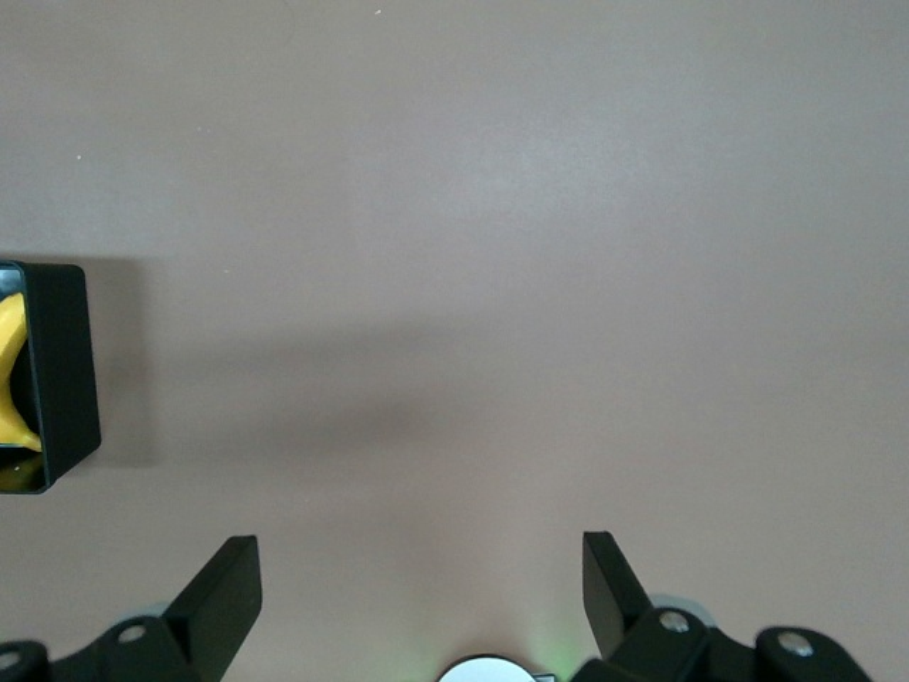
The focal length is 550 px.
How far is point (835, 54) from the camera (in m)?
0.568
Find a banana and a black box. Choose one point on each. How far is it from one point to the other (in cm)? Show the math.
Banana: pixel (14, 432), depth ≈ 59.7 cm
Black box: pixel (51, 380), depth ≈ 55.9 cm
Gap across the image ≈ 9.2 cm
Depth gap = 59.7 - 55.9 = 3.8 cm
Total distance = √(gap across the image² + depth gap²) = √(9.2² + 3.8²) = 10.0 cm
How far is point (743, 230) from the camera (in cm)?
60.6
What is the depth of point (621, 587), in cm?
11.9
